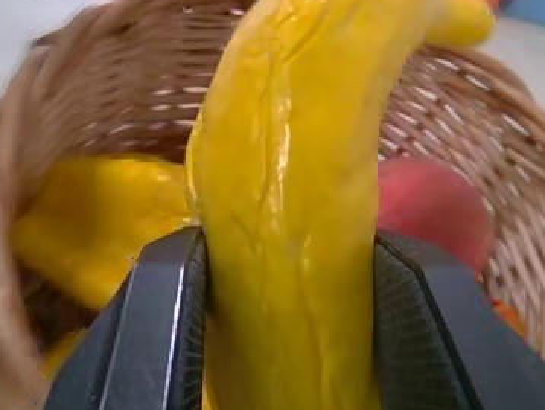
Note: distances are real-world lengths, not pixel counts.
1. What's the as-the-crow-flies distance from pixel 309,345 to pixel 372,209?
Looks like 23 millimetres.
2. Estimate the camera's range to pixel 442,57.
It's roughly 229 millimetres from the lens.
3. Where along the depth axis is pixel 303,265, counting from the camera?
84 millimetres.
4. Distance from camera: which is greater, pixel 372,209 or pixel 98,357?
I think pixel 372,209.
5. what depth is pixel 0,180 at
About 131 millimetres from the camera.
